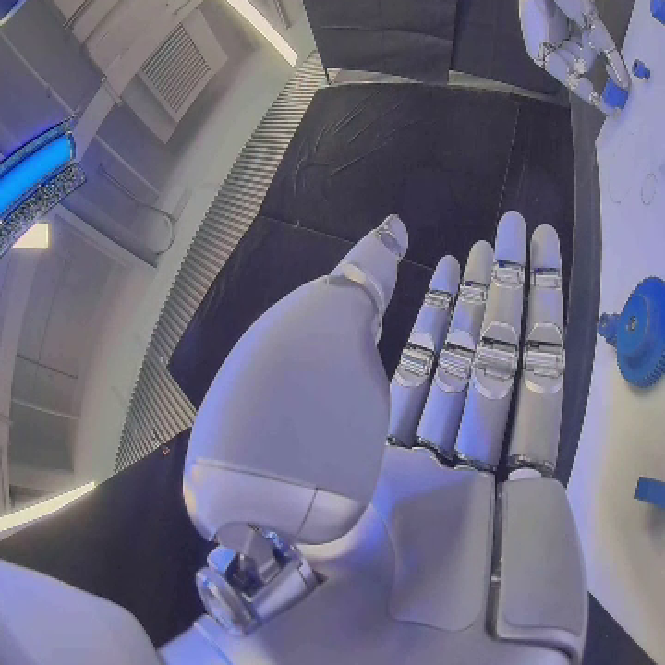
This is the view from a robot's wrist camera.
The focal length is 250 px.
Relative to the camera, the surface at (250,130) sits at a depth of one hundred sixty-eight centimetres.
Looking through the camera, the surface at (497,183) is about sixty-five centimetres away.
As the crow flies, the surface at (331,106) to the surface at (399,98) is forty centimetres.
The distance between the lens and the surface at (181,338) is one hundred twenty-two centimetres.
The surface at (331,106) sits one hundred fourteen centimetres from the camera.
